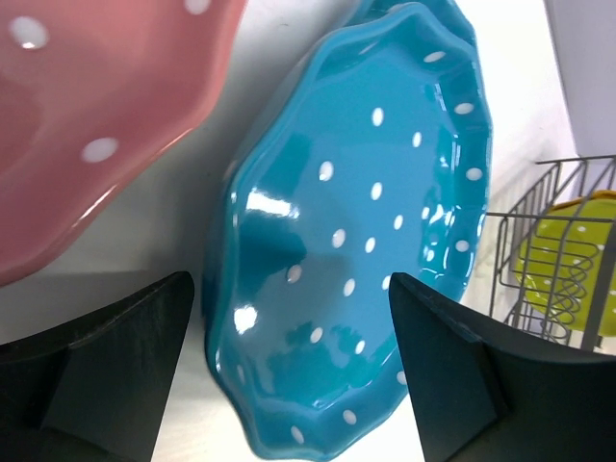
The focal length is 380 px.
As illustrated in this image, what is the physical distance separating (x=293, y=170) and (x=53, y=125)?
0.090 meters

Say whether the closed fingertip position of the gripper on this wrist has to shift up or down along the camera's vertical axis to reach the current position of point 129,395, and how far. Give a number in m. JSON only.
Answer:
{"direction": "down", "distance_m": 0.024}

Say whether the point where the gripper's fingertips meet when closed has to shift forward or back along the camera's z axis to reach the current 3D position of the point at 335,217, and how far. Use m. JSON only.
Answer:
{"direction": "forward", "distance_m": 0.031}

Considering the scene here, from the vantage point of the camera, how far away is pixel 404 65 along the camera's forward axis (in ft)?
0.604

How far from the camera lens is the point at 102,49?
0.281 ft

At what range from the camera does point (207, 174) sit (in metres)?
0.145

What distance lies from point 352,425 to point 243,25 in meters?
0.190

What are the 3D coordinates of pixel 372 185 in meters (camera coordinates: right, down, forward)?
(0.035, -0.027, 0.194)

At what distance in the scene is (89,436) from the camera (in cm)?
7.8

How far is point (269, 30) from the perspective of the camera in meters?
0.149

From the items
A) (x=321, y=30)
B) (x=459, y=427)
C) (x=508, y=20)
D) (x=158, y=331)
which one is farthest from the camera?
(x=508, y=20)

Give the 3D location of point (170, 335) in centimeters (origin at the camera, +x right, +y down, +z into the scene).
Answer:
(-4.5, 3.3, 12.6)

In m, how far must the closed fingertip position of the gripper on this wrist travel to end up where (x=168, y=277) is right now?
0.046

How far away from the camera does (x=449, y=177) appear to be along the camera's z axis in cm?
24.0

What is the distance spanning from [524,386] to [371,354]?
0.166 meters

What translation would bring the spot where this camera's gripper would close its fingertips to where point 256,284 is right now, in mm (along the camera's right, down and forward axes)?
(-14, 3, 9)

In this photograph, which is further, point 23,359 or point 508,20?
point 508,20

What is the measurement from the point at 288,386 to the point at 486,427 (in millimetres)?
120

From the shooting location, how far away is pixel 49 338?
0.268 ft

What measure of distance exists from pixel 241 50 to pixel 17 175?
3.75 inches

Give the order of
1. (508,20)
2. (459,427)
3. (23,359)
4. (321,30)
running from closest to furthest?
(23,359)
(459,427)
(321,30)
(508,20)

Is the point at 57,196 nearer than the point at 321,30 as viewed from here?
Yes

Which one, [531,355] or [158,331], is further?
[158,331]

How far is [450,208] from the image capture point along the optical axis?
0.809 feet

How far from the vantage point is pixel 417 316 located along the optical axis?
114 millimetres

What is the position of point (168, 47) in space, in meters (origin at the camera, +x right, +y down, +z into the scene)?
(-0.032, -0.045, 0.089)

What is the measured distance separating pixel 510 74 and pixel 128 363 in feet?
1.294
